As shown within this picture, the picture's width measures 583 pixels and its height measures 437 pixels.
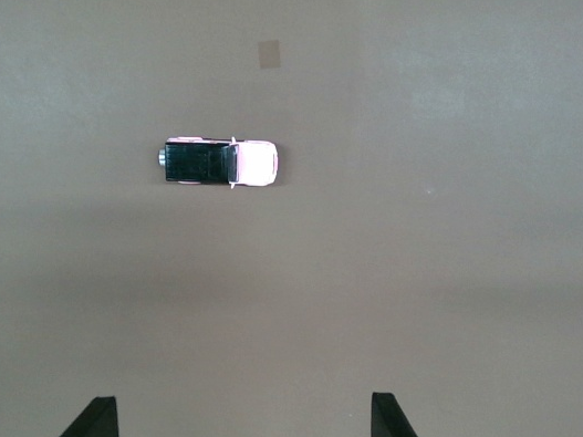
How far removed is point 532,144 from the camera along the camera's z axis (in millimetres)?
510

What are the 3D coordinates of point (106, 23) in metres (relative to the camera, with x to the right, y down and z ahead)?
(-0.208, -0.219, 0.483)

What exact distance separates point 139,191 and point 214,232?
4.05 inches

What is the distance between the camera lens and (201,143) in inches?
18.46

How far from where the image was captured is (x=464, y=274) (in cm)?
53.9

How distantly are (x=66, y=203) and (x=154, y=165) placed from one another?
0.121m

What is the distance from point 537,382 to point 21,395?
702mm

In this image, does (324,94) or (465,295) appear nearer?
(324,94)

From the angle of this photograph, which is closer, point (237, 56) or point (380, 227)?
point (237, 56)

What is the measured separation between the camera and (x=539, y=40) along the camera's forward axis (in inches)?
19.27

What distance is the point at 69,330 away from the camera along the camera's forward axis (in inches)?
21.62

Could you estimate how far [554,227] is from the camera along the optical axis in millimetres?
528

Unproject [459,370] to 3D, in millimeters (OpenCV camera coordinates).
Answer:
(222, 201, 563)

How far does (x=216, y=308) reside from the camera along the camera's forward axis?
54.6 centimetres

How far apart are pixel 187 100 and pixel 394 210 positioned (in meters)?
0.277

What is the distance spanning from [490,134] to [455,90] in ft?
0.218

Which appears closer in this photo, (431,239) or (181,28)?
(181,28)

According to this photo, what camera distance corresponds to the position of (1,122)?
500 millimetres

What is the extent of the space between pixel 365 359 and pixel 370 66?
362 millimetres

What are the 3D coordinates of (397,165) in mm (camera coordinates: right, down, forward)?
(125, -62, 514)

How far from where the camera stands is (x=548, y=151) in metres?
0.512
